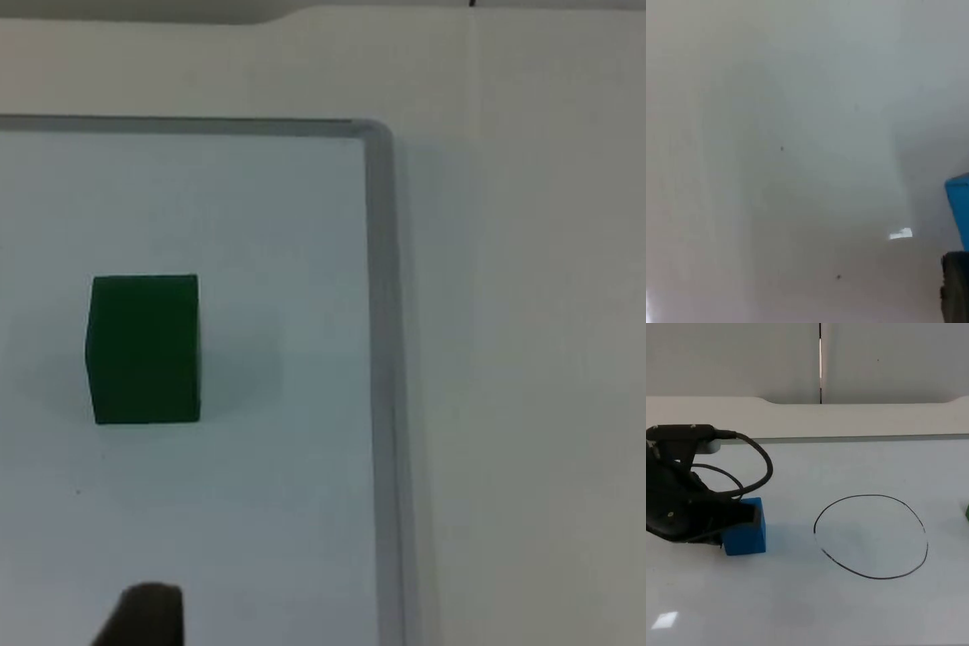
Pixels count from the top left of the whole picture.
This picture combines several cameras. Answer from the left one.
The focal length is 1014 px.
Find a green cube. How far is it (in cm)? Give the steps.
Location: (146, 348)
Edges: (142, 276), (142, 423)
Apparent size = 423 - 276 = 147 px
Real size ≈ 6.7 cm
Distance = focal length · real size / apparent size = 1014 · 6.7 / 147 = 46.2 cm
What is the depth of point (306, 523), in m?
0.432
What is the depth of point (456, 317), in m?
0.512
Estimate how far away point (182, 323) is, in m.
0.442
